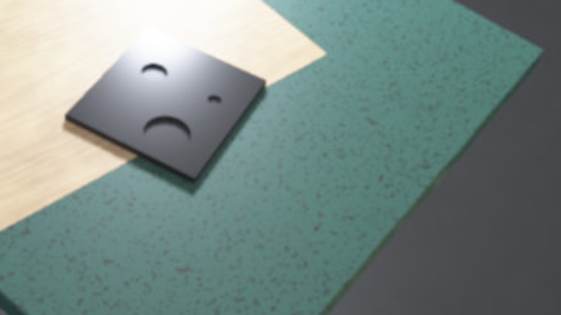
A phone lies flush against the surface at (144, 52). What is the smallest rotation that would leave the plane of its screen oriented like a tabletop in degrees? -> 0
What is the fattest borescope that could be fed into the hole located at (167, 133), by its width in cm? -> 5
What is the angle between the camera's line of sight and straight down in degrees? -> 43
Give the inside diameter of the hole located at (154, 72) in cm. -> 3
